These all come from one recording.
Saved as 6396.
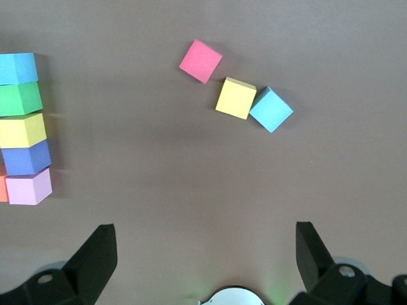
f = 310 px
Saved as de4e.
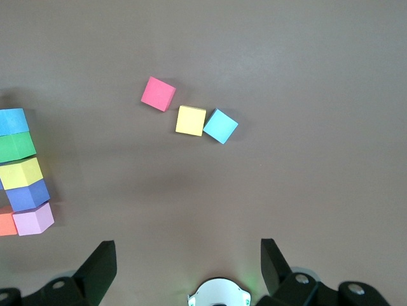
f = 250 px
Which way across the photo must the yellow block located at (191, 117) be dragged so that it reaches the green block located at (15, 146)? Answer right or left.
Left
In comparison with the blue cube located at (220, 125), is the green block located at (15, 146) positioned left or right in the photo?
Left
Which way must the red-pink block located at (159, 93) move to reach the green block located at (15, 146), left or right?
Left
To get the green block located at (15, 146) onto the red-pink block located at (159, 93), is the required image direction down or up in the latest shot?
Up
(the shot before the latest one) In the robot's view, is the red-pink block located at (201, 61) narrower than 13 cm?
Yes
